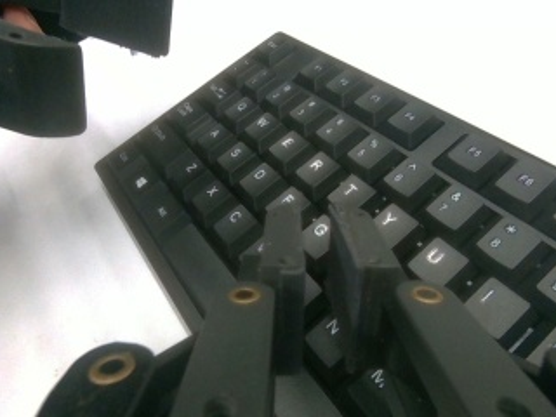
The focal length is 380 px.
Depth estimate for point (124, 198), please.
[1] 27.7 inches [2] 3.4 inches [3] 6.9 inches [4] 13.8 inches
3
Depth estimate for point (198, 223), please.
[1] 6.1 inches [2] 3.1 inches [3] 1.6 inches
1
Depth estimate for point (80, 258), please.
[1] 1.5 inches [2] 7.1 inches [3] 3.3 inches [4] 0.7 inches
2
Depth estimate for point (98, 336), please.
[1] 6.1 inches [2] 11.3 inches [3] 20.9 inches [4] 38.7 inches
1
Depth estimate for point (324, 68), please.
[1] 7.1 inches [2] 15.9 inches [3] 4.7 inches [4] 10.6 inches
1
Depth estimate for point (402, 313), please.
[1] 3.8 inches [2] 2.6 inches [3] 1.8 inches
2
